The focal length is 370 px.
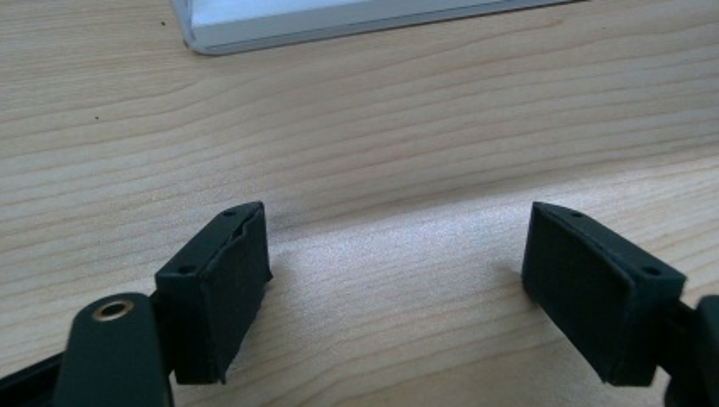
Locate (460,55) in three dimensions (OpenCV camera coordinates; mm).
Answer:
(41, -61, 151)

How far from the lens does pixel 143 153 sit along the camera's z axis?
0.129 metres

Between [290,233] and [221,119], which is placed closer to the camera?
[290,233]

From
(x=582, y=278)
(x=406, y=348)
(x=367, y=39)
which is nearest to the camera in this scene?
(x=582, y=278)

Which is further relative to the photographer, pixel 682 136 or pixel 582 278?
pixel 682 136

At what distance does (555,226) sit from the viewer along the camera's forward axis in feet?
0.260

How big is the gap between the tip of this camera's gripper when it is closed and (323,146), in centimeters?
3.9

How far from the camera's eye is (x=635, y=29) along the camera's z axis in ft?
0.518

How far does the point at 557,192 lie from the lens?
0.119m

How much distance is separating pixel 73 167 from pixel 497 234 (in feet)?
0.470

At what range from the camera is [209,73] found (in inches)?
5.80

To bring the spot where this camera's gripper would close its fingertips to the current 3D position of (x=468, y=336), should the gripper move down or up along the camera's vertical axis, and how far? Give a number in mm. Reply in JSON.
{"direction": "down", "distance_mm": 28}

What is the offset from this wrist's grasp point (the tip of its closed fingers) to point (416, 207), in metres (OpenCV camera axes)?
(0.008, -0.006, 0.003)

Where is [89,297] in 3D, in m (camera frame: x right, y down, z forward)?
(-0.077, 0.027, 0.104)

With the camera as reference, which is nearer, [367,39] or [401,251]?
[401,251]

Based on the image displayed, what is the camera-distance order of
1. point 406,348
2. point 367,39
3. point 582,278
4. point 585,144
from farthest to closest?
point 367,39 → point 585,144 → point 406,348 → point 582,278

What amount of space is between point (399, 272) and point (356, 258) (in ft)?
0.043

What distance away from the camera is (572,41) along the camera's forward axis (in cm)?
15.4

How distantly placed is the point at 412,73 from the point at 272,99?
0.184 ft

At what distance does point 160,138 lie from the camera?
13.2 centimetres

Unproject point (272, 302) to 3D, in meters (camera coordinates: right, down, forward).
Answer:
(-0.025, 0.028, 0.103)

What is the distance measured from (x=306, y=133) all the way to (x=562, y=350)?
0.103 m

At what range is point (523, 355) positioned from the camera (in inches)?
3.75

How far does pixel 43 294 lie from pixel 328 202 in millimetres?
86

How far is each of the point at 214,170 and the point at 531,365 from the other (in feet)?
0.366

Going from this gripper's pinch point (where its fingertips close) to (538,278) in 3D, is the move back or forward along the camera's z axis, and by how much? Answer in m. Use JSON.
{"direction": "back", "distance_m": 0.027}

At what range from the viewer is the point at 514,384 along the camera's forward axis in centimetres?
9.2
